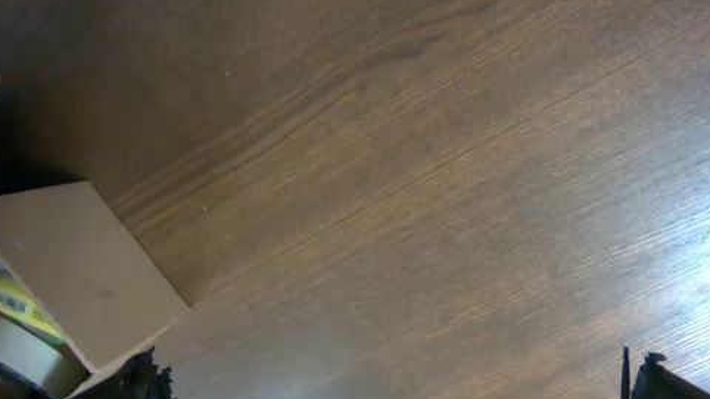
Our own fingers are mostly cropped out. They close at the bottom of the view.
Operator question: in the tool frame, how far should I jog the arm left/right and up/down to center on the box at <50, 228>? left: 9.5 in and down: 3.0 in
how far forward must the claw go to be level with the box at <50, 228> 8.7 in
